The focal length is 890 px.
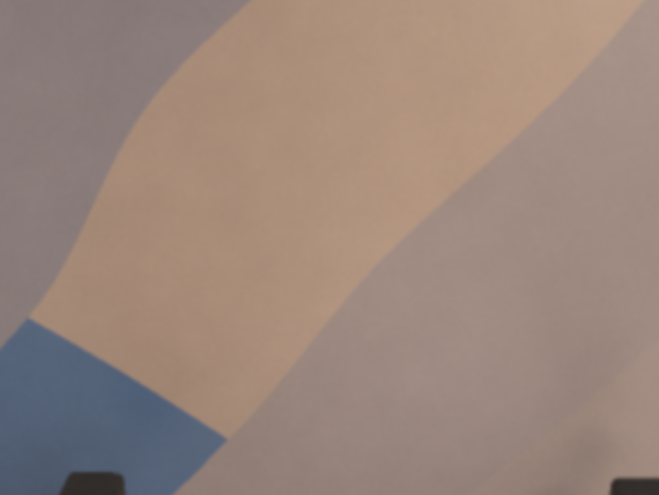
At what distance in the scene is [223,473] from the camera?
13.3cm

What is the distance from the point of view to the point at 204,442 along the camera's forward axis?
131 mm

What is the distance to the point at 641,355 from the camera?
0.120 metres

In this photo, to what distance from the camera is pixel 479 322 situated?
0.119 m

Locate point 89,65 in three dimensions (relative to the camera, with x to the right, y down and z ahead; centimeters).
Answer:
(-2.8, -2.1, 10.5)

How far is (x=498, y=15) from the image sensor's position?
0.100 m

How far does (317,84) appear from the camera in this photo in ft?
0.344

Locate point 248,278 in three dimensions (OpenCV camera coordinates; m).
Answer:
(-0.010, 0.004, 0.118)

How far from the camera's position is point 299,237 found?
0.115 metres

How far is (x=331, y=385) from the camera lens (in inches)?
4.93

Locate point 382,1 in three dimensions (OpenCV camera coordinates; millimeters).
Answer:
(6, -28, 100)

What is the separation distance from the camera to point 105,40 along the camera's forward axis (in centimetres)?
10.4
